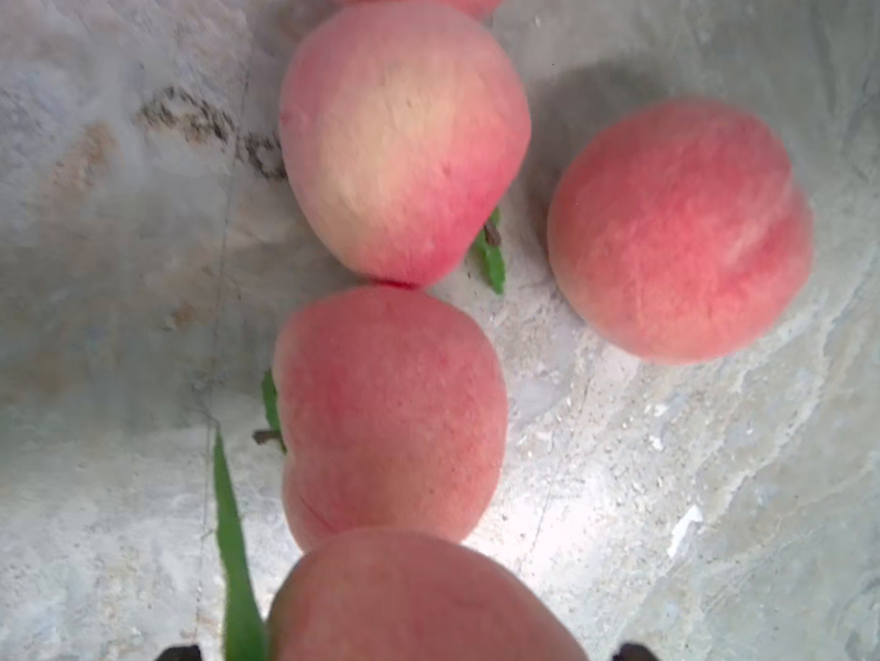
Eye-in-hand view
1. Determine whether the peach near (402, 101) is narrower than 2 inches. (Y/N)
N
